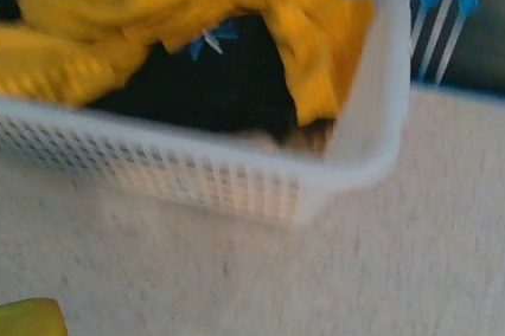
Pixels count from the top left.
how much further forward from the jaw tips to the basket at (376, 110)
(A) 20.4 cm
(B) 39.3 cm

A

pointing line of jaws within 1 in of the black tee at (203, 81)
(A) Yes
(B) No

B

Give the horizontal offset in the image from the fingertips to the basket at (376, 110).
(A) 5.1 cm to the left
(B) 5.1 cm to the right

B

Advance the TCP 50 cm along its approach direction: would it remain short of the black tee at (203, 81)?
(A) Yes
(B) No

B

